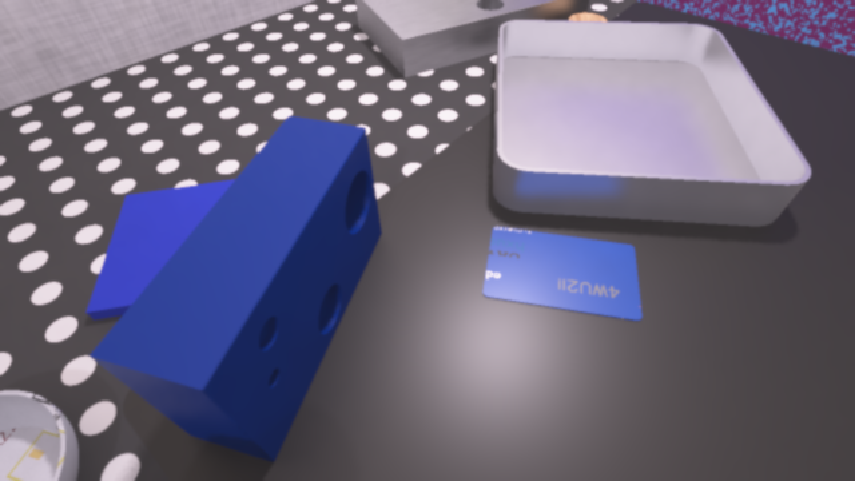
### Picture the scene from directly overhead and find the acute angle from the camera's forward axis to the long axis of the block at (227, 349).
18 degrees

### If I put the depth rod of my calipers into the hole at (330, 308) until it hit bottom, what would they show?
0.8 cm

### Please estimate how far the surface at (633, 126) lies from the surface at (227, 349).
32.7 cm

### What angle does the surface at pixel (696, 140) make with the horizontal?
0 degrees

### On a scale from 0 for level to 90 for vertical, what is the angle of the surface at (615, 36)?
90 degrees

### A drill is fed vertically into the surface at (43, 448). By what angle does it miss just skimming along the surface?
90 degrees

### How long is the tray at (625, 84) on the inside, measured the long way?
19.9 cm

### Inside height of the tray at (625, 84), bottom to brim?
3.2 cm

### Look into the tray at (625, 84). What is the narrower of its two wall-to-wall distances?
17.8 cm

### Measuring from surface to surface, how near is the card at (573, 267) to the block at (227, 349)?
6.9 cm

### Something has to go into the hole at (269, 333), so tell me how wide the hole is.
1.3 cm

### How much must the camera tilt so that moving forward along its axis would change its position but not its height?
49 degrees

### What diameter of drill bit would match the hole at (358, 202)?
3.4 cm

